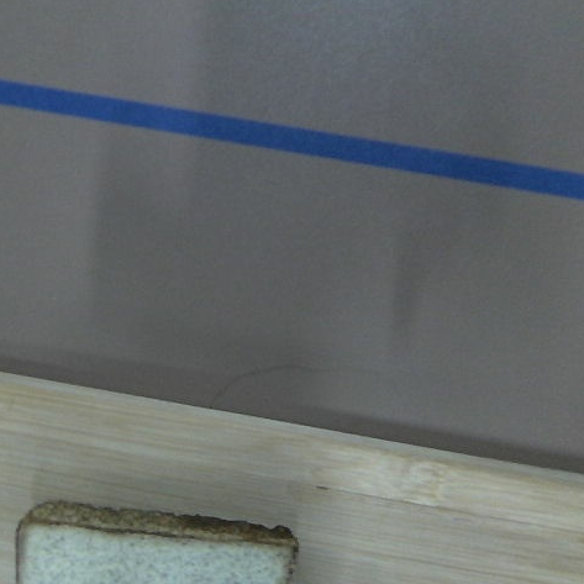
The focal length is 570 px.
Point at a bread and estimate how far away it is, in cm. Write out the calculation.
Pixel: (69, 543)
Endpoints: (16, 542), (296, 542)
Apparent span = 296 - 16 = 280 px
Actual span ≈ 10.8 cm
Depth = focal length · actual span / apparent span = 570 · 10.8 / 280 = 22.0 cm
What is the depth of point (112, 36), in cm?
23.6
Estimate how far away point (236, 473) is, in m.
0.231
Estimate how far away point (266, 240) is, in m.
0.238
